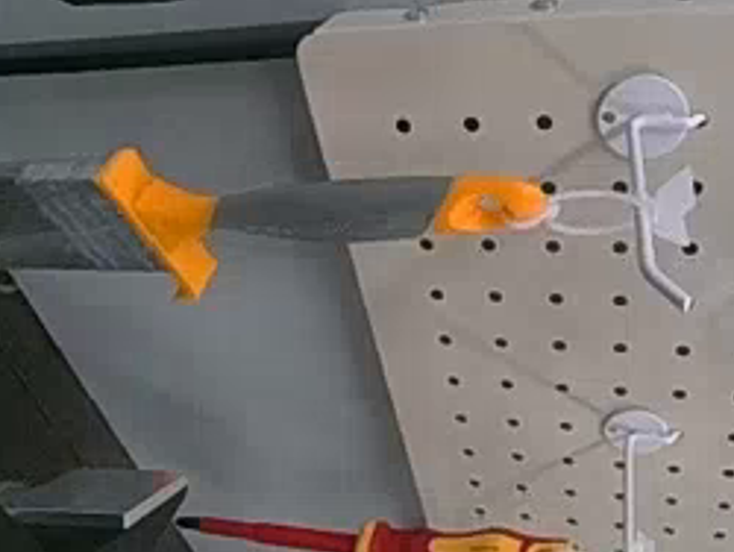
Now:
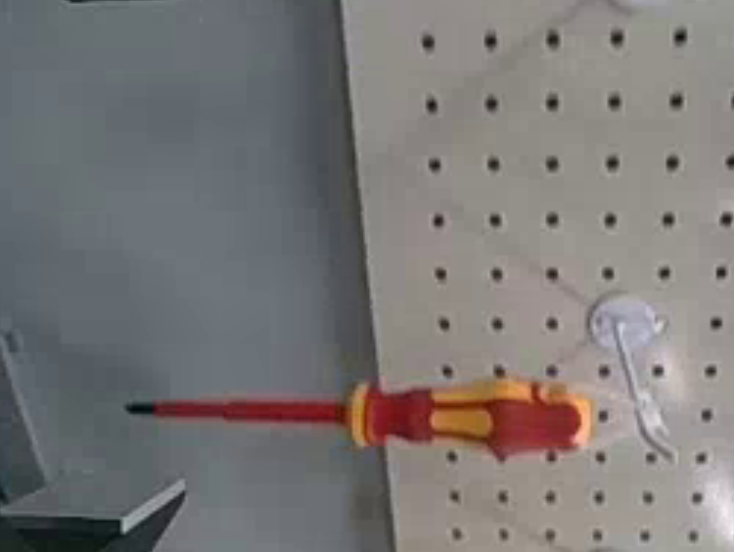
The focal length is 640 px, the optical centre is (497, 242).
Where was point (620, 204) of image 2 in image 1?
[631, 335]
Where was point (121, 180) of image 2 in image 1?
[160, 271]
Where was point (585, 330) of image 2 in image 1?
[599, 434]
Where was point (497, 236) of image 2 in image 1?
[505, 355]
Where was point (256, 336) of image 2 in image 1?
[300, 394]
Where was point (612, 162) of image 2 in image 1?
[619, 301]
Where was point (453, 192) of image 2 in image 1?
[458, 317]
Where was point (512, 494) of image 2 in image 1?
hidden
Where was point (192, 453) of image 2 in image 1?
[262, 471]
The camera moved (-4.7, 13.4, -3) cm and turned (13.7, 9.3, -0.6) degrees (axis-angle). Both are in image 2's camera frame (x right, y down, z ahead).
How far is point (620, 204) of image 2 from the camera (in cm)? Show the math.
Same point in image 1: (631, 335)
Lens distortion: small
With the camera's turn undone = (631, 335) rotated by (-13.7, -9.3, 0.6) degrees = (528, 498)
Disparity in y = 498 - 204 = 294 px
Pixels from centre = 498 - 242 = 256 px
Depth = (focal length * move down - pixels from centre * move ahead) / disparity = (640 * 13.4 - 256 * (-3)) / 294 = (8576 - (-768)) / 294 = 9344 / 294 = 31.8 cm
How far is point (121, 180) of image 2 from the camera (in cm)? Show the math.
Same point in image 1: (160, 271)
Lens distortion: small
With the camera's turn undone = (160, 271) rotated by (-13.7, -9.3, 0.6) degrees = (-7, 437)
Disparity in y = 437 - 180 = 257 px
Pixels from centre = 437 - 242 = 195 px
Depth = (focal length * move down - pixels from centre * move ahead) / disparity = (640 * 13.4 - 195 * (-3)) / 257 = (8576 - (-585)) / 257 = 9161 / 257 = 35.6 cm
